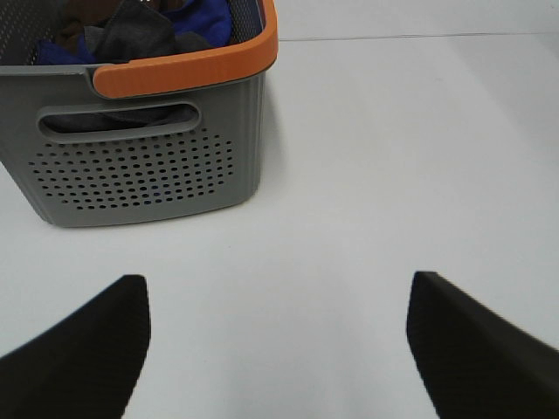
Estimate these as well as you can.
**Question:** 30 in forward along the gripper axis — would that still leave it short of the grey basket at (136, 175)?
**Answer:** No.

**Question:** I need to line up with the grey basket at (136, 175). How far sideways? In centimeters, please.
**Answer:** Left 12.2 cm.

